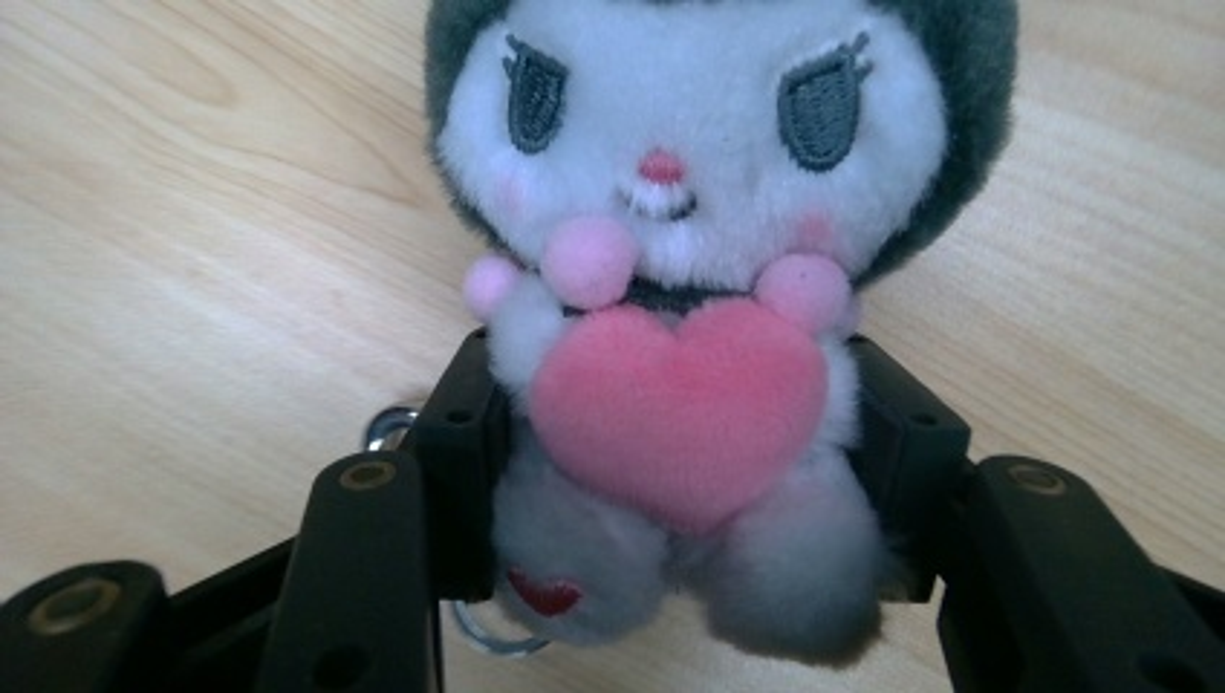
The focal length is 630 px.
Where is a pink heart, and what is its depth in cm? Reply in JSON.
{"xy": [674, 411], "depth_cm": 6.7}
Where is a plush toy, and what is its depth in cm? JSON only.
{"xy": [651, 171], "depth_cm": 6.8}
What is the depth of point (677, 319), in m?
0.07
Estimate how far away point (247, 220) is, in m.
0.14
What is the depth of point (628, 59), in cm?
6.7
